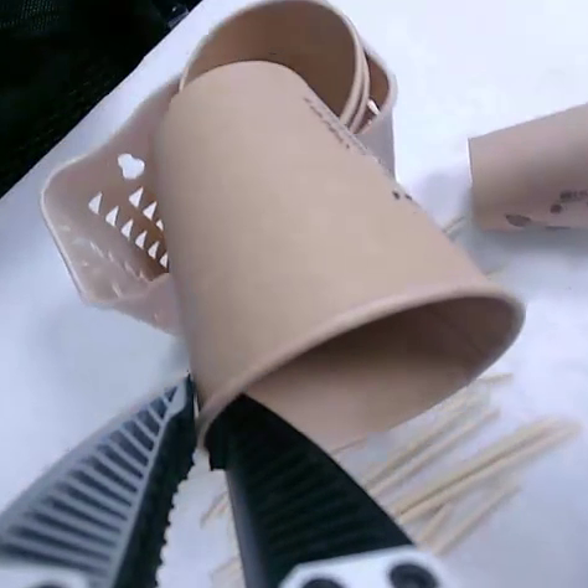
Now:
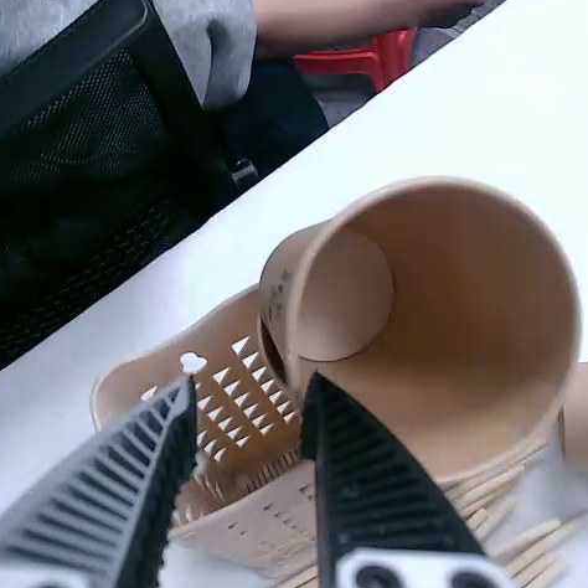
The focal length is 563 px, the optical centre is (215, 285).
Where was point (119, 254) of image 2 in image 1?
[64, 121]
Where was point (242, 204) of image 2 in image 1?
[172, 39]
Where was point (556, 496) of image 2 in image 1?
[472, 259]
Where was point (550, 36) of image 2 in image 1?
out of view
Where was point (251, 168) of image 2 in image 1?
[182, 11]
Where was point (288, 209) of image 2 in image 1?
hidden
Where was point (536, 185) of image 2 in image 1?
out of view
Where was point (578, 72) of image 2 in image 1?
out of view
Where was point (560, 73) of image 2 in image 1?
out of view
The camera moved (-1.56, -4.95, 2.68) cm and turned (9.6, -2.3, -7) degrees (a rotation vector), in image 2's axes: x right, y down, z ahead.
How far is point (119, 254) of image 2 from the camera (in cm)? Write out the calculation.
Same point in image 1: (64, 121)
Lens distortion: small
With the camera's turn undone = (64, 121) rotated by (-9.6, 2.3, 7) degrees = (107, 205)
Disparity in y = 205 - 254 = -49 px
Pixels from centre = 205 - 285 = -80 px
Depth = (focal length * move down - pixels from centre * move ahead) / disparity = (563 * (-4.95) - (-80) * 2.68) / (-49) = (-2786.85 - (-214.4)) / (-49) = -2572.45 / (-49) = 52.5 cm
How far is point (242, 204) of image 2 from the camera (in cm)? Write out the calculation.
Same point in image 1: (172, 39)
Lens distortion: small
With the camera's turn undone = (172, 39) rotated by (-9.6, 2.3, 7) degrees = (219, 143)
Disparity in y = 143 - 204 = -61 px
Pixels from centre = 143 - 285 = -142 px
Depth = (focal length * move down - pixels from centre * move ahead) / disparity = (563 * (-4.95) - (-142) * 2.68) / (-61) = (-2786.85 - (-380.56)) / (-61) = -2406.29 / (-61) = 39.4 cm
